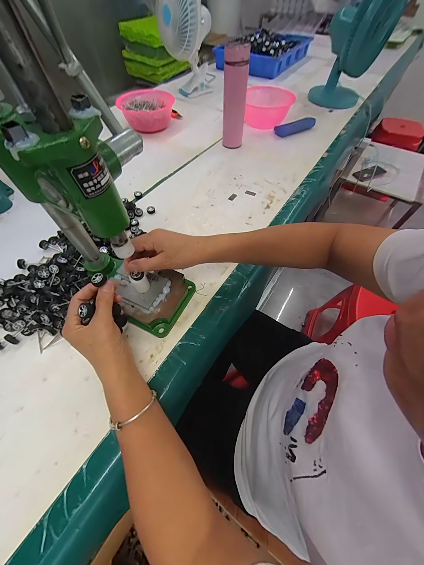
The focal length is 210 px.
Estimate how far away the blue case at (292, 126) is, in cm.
76.7
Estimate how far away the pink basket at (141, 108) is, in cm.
74.1
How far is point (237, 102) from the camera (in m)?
0.575
